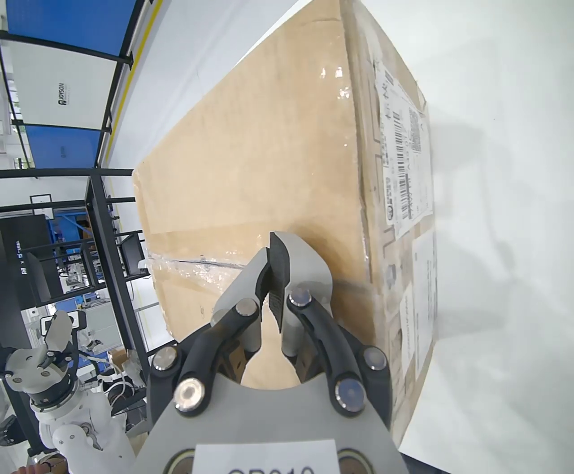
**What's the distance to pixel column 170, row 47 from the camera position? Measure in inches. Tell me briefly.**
In camera coordinates, pixel column 170, row 47 has a depth of 61.9 in.

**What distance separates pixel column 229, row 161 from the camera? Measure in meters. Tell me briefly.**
Pixel column 229, row 161 lies at roughly 0.137 m from the camera.

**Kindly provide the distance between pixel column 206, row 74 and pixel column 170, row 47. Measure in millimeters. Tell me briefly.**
A string stretched from pixel column 206, row 74 to pixel column 170, row 47 would measure 634 mm.

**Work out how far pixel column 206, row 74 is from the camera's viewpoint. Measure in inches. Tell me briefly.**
The depth of pixel column 206, row 74 is 52.4 in.

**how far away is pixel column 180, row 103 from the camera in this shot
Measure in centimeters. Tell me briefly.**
The estimated depth of pixel column 180, row 103 from the camera is 158.2 cm.

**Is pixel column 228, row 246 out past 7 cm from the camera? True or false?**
True

